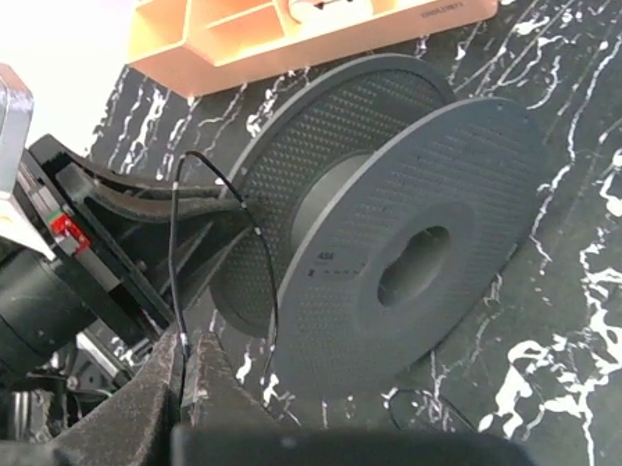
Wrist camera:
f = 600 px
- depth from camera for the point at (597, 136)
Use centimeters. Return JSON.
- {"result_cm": 42.3}
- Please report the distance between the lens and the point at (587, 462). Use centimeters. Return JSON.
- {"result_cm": 37.2}
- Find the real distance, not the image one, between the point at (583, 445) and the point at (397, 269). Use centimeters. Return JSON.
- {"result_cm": 15.6}
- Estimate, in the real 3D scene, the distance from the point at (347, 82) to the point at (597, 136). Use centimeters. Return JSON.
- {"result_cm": 19.4}
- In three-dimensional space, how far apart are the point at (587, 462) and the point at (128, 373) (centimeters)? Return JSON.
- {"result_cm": 41.5}
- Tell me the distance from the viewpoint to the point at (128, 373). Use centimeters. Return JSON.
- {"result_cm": 59.5}
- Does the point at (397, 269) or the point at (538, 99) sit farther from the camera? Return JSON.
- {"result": "point at (538, 99)"}
